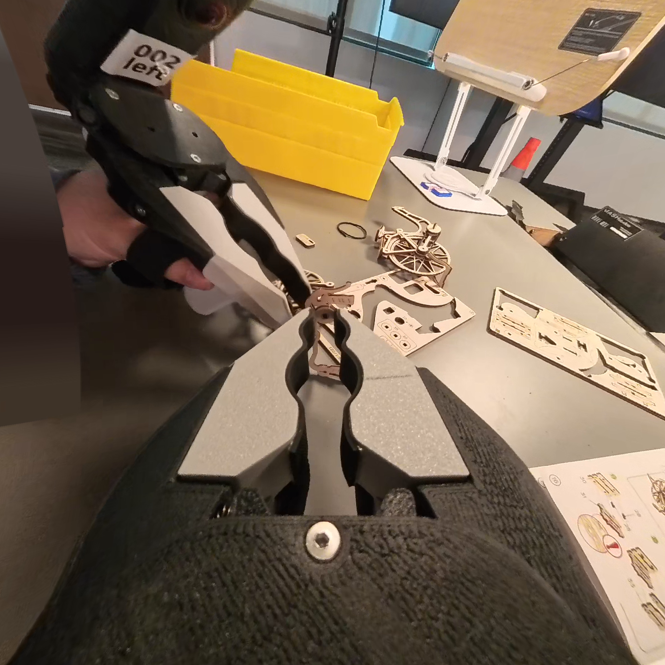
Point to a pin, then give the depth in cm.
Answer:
(324, 313), 14.9 cm

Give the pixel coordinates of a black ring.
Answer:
(351, 230)

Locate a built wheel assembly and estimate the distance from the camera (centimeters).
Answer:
(415,249), 33.0 centimeters

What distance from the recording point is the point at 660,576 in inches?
6.24

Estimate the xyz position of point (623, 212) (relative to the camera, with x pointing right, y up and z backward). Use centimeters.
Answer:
(332.6, 137.7, -346.6)

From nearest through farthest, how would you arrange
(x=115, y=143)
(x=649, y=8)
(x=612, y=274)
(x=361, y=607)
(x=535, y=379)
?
(x=361, y=607) < (x=115, y=143) < (x=535, y=379) < (x=649, y=8) < (x=612, y=274)

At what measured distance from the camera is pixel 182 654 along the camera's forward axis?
0.124 feet

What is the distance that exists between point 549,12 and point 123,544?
2.187 feet

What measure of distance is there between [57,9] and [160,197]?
2350mm

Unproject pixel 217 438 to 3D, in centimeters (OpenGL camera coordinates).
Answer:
(-2.9, -2.6, -7.2)

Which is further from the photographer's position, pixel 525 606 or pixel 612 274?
pixel 612 274

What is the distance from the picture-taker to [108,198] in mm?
161

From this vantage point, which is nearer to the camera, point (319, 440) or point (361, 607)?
point (361, 607)

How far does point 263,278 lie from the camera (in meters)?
0.162

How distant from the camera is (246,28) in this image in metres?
2.032

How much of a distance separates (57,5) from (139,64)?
2298 mm

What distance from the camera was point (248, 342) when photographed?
0.211m

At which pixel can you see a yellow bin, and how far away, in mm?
[290, 128], 378 mm

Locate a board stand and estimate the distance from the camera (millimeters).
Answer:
[453, 125], 572 millimeters

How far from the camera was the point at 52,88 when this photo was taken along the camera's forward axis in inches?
5.99

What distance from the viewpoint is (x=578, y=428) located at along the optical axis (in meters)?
0.230

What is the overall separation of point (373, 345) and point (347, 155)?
0.374 m
